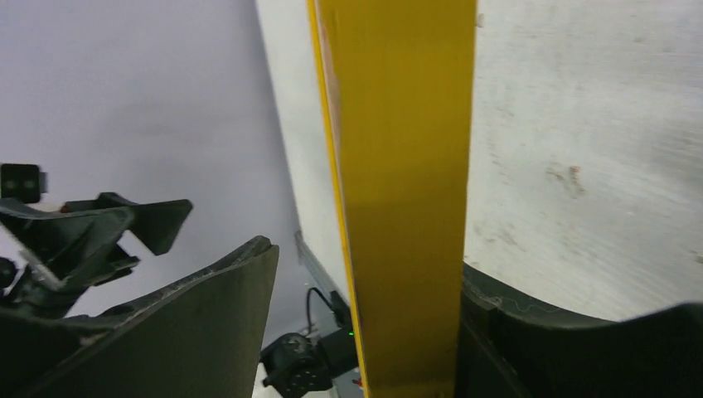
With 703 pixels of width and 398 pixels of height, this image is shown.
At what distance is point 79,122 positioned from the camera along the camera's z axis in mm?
534

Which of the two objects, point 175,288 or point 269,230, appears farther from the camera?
point 269,230

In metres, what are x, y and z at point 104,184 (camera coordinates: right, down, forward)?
(-0.400, -0.023, 0.582)

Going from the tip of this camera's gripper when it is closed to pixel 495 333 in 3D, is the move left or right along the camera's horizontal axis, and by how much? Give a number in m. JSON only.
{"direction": "right", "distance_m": 0.030}

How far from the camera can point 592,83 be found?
149mm

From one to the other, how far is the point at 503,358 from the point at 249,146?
25.71 inches

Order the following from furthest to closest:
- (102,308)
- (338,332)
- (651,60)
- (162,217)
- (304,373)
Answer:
(102,308) → (338,332) → (304,373) → (162,217) → (651,60)

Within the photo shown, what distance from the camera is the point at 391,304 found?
0.070 m

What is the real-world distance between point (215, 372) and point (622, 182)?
0.168 metres

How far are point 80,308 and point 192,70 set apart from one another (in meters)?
0.474

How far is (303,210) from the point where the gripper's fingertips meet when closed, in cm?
53.1

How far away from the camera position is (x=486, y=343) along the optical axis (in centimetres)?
7.0

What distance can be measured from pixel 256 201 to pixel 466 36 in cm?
70.0

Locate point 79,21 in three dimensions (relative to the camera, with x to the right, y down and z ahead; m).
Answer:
(-0.371, -0.244, 0.488)

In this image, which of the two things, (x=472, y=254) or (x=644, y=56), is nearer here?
(x=644, y=56)

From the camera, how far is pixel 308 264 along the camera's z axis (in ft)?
2.497

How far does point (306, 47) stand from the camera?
1.367 feet

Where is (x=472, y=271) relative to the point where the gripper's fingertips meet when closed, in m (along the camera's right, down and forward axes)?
(0.038, 0.003, -0.047)

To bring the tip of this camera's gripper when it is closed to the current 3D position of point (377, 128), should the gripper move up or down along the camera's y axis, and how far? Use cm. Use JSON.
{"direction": "up", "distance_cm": 2.9}

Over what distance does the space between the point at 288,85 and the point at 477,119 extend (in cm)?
36.2

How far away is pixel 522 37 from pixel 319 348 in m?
0.501

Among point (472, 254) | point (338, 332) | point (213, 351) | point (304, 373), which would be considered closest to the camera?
point (213, 351)

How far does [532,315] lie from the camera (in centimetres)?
6.8

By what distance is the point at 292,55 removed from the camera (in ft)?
1.538

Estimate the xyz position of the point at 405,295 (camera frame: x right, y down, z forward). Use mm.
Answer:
(11, 19, 69)

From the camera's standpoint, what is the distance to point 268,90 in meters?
0.641

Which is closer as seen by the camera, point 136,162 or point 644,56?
point 644,56
